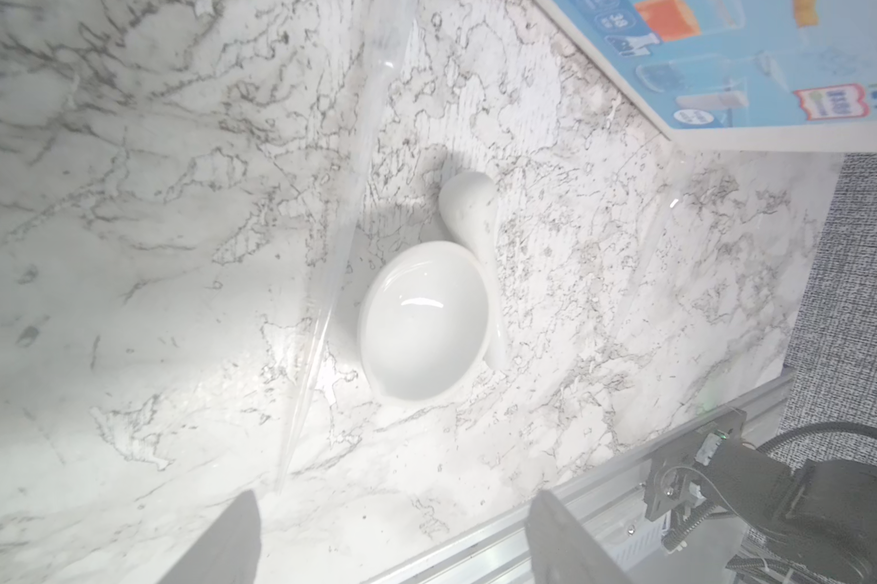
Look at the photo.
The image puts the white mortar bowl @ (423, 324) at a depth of 7 inches.
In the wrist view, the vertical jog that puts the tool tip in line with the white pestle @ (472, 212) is 2 inches up.
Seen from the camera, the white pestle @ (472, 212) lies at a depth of 6 inches.
